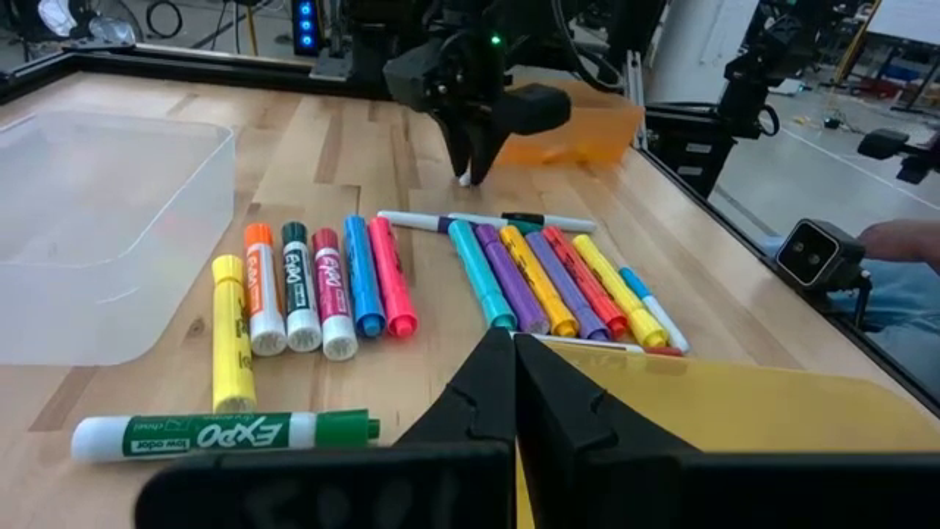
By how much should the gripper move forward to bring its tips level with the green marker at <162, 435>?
Estimated 6cm.
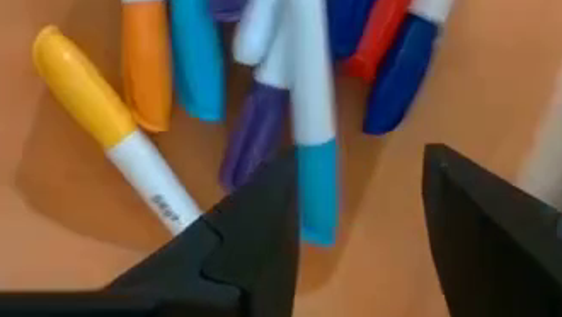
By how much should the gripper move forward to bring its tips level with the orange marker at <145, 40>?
Estimated 6cm.
